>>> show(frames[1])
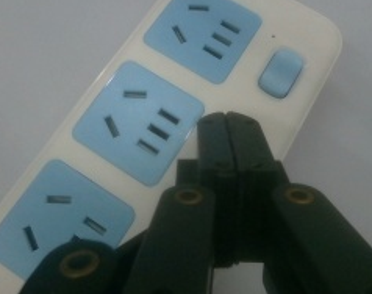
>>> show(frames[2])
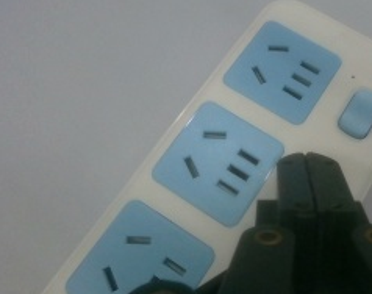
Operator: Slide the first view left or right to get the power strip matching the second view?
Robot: right
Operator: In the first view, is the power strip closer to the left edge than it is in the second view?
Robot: yes
